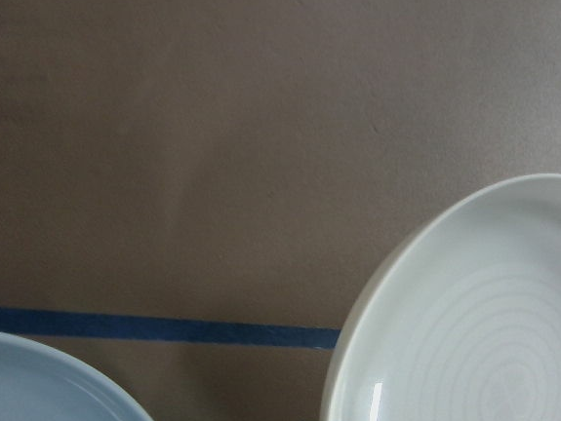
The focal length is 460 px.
Prompt: What's the straight distance from the spot at pixel (x=80, y=291) over to the spot at pixel (x=260, y=27)? Report lengths in centimetres. Digits only.
Response: 14.0

Prompt: Tell me the distance from the camera to the spot at pixel (x=80, y=291). Report lengths in centimetres. Digits only.
Response: 18.6

Prompt: Now determine: the spot at pixel (x=348, y=235) or the spot at pixel (x=18, y=45), which is farther from the camera?
Response: spot at pixel (x=348, y=235)

Prompt: Which is at a greater distance from the camera, the spot at pixel (x=317, y=358) or the spot at pixel (x=67, y=255)?
Response: spot at pixel (x=317, y=358)

Prompt: So how far away from us is the spot at pixel (x=260, y=27) in this picture? Report lengths in centimetres. Digits only.
Response: 21.4

Prompt: Depth estimate for the spot at pixel (x=191, y=95), please. Report lengths in centimetres. Digits only.
Response: 20.2

Prompt: Let me check the distance from the spot at pixel (x=18, y=45) to the spot at pixel (x=67, y=255). Report lengths in centimetres. Digits only.
Response: 8.4

